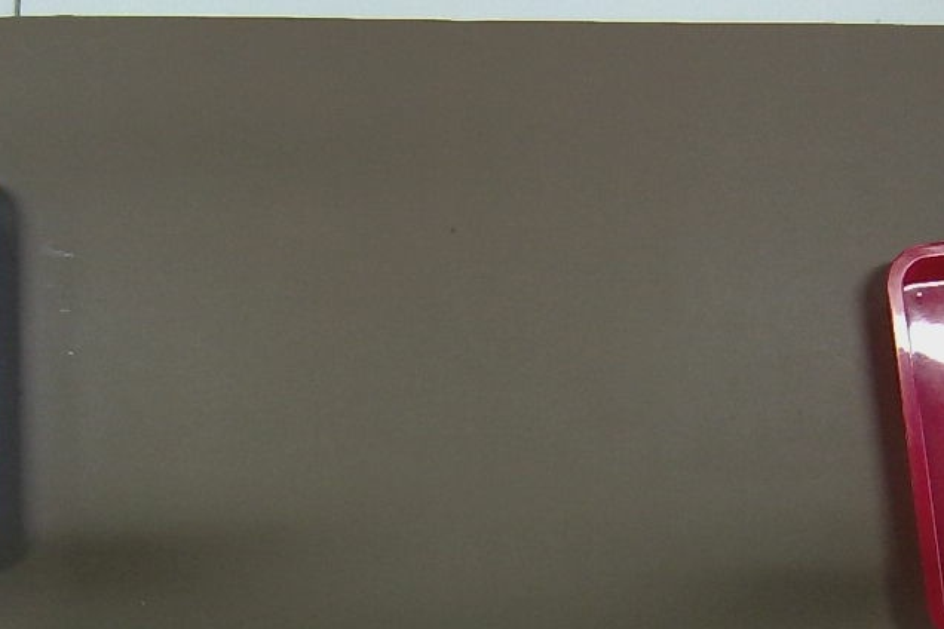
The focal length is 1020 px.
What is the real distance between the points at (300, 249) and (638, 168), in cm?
30.1
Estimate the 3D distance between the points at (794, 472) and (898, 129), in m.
0.316
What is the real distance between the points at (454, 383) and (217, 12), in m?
0.396
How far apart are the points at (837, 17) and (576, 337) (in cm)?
37.3
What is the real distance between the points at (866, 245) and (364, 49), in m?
0.467
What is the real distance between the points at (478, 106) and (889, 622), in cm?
56.0
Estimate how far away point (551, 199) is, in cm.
87.9
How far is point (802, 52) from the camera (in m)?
0.892
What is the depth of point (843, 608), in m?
0.843
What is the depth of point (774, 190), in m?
0.880
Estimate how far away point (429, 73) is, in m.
0.892
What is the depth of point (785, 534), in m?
0.848
